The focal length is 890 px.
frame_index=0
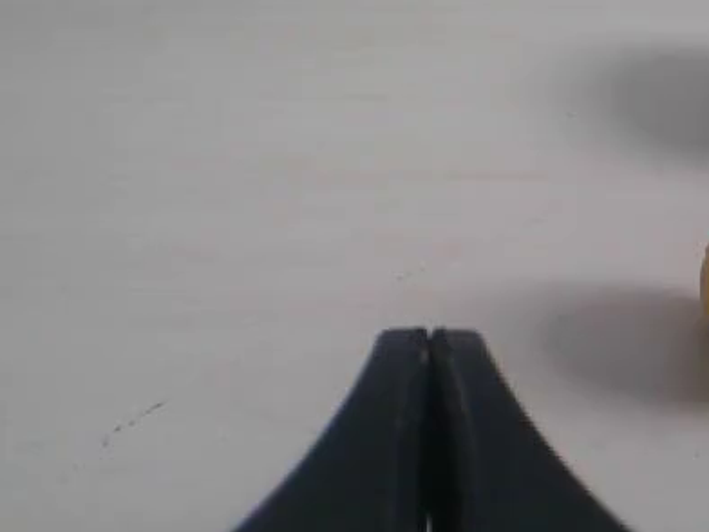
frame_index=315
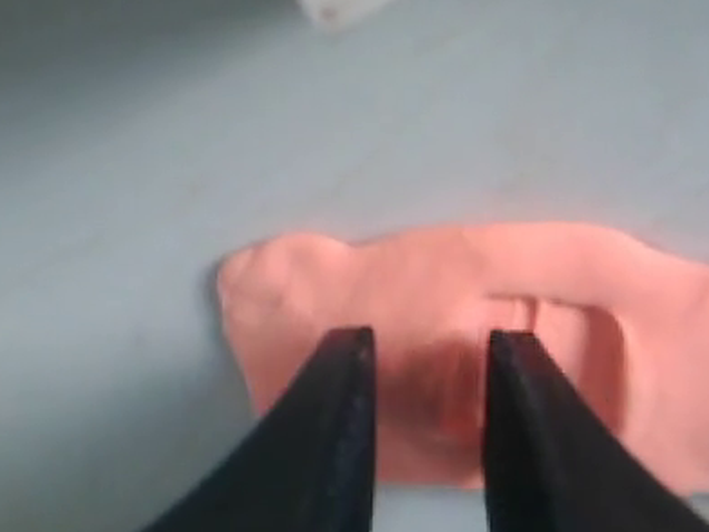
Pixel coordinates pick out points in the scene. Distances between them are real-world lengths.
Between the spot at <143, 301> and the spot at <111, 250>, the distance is 1.0 cm.
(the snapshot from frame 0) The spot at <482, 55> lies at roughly 51.9 cm from the camera.
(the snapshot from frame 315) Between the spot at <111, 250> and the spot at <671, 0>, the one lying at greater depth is the spot at <111, 250>.
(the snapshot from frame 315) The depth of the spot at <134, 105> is 13.4 cm.
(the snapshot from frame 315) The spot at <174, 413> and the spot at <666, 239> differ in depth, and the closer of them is the spot at <666, 239>.
